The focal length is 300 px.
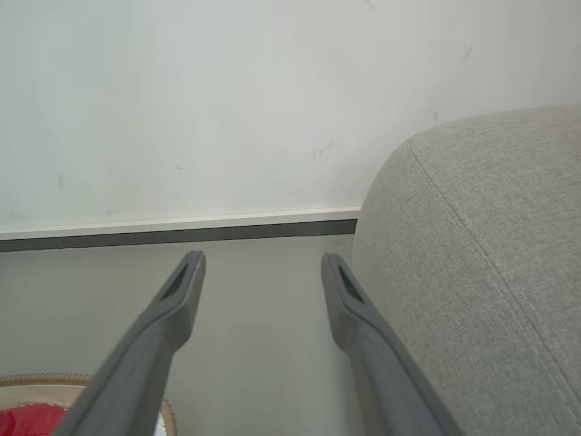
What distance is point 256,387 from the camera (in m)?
0.427

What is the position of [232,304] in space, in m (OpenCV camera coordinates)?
(-0.113, 0.166, 0.556)

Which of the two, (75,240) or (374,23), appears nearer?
(374,23)

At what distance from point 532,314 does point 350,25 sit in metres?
0.454

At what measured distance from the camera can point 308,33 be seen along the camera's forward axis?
463 mm

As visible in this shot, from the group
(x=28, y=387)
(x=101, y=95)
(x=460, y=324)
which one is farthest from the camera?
(x=101, y=95)

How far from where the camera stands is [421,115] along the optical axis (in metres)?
0.535

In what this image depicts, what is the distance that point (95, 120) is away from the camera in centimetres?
53.5

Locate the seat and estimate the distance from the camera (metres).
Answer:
(515, 242), 0.173 metres

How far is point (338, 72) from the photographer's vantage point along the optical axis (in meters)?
0.496

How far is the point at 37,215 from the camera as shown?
667 mm

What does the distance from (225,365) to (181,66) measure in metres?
0.493

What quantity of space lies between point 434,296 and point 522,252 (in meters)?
0.054

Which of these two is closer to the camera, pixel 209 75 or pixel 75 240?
pixel 209 75

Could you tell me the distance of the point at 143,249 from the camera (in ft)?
2.308

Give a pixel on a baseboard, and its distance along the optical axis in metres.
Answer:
(152, 227), 0.670 metres

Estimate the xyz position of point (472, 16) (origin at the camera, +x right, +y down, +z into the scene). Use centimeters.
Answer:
(25.9, -28.7, 44.9)

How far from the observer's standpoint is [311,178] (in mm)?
608

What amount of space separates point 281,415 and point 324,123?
1.555 ft
